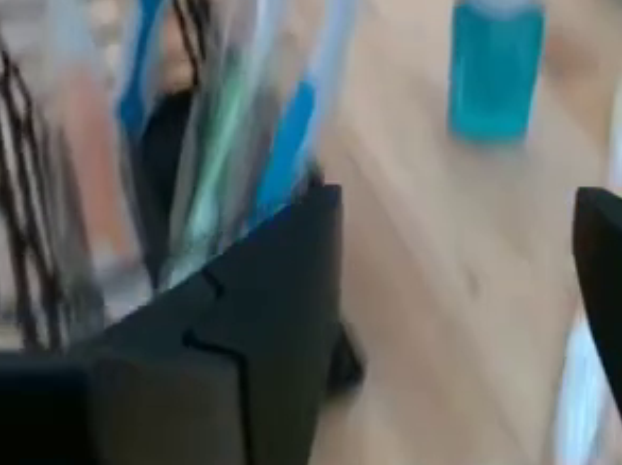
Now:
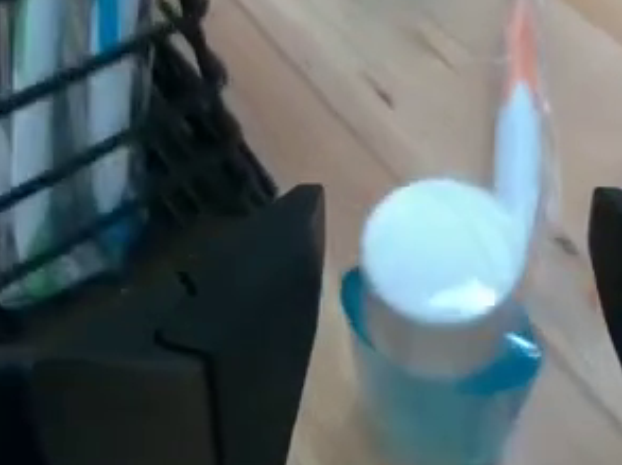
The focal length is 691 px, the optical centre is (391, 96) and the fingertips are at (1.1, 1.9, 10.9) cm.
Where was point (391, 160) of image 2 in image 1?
[472, 351]
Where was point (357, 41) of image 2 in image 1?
[456, 220]
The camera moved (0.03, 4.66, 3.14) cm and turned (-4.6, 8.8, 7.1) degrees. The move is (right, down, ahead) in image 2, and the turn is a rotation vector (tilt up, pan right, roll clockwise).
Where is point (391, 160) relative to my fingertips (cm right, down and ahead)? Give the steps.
In image 1: (472, 351)
Lens distortion: small
With the camera's turn undone = (472, 351) rotated by (4.6, -8.8, -7.1) degrees = (391, 283)
Disparity in y = 283 - 160 = 123 px
Pixels from centre = 283 - 96 = 187 px
Depth = (focal length × move down - pixels from centre × move ahead) / disparity = (691 × 4.66 - 187 × 3.14) / 123 = (3220.06 - 587.18) / 123 = 2632.88 / 123 = 21.4 cm
Right of the camera = (x - centre x) × depth / focal length = (391 - 391) × 21.4 / 691 = 0.0 cm
Down from the camera = (y - centre y) × depth / focal length = (160 - 96) × 21.4 / 691 = 2.0 cm
Offset = (right, down, depth) - fingertips = (0.0, 2.0, 21.4) - (1.1, 1.9, 10.9) = (-1.1, 0.1, 10.5) cm
Between the fingers? no
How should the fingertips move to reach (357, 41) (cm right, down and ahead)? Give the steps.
In image 1: (456, 220)
Lens distortion: small
With the camera's turn undone = (456, 220) rotated by (4.6, -8.8, -7.1) degrees = (361, 161)
Disparity in y = 161 - 41 = 120 px
Pixels from centre = 161 - 96 = 65 px
Depth = (focal length × move down - pixels from centre × move ahead) / disparity = (691 × 4.66 - 65 × 3.14) / 120 = (3220.06 - 204.1) / 120 = 3015.96 / 120 = 25.1 cm
Right of the camera = (x - centre x) × depth / focal length = (357 - 391) × 25.1 / 691 = -1.2 cm
Down from the camera = (y - centre y) × depth / focal length = (41 - 96) × 25.1 / 691 = -2.0 cm
Offset = (right, down, depth) - fingertips = (-1.2, -2.0, 25.1) - (1.1, 1.9, 10.9) = (-2.3, -3.9, 14.2) cm
Between the fingers? no
